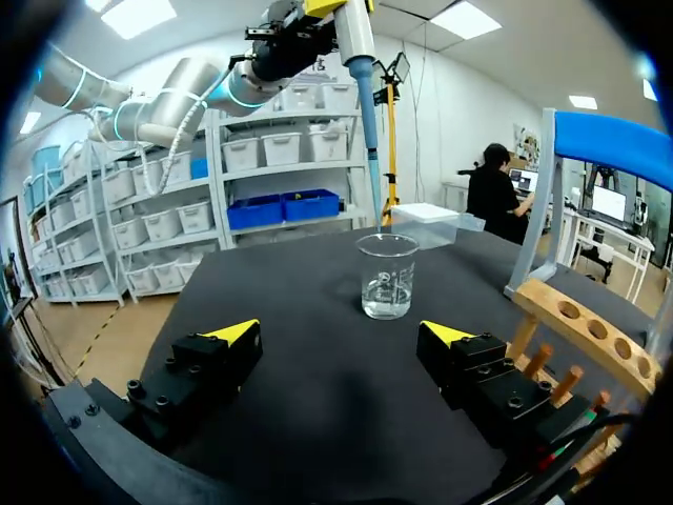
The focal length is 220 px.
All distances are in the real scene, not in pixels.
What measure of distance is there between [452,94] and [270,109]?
7.855 feet

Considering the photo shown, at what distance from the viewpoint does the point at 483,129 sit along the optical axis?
97.90 inches

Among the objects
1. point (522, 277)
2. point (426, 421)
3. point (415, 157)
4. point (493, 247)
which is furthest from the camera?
point (415, 157)

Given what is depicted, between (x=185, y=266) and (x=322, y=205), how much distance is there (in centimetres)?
120.5

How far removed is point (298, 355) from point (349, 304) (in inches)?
3.88

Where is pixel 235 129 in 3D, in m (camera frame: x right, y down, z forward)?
(-0.919, -1.004, 1.581)

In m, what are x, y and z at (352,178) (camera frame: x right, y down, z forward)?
(0.118, -0.669, 2.138)

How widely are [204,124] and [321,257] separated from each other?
1.54 meters

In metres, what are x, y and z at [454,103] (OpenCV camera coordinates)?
(1.527, -1.905, 2.240)

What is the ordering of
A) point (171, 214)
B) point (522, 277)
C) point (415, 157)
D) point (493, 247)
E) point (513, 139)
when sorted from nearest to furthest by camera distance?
point (522, 277) → point (493, 247) → point (171, 214) → point (415, 157) → point (513, 139)

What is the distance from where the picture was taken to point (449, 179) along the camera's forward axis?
2116mm

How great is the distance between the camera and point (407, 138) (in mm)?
2205

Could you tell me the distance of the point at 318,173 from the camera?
6.966 ft

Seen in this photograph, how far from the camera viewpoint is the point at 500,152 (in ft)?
3.99

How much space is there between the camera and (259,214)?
1505mm

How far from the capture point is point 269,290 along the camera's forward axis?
12.09 inches

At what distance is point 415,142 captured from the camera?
2245mm

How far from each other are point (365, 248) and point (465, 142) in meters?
3.13

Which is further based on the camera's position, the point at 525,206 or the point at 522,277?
the point at 525,206

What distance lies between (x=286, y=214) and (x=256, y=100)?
131.7 centimetres

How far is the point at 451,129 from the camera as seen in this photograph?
2346 mm

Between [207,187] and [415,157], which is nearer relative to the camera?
[207,187]

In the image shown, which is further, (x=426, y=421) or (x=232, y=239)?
(x=232, y=239)
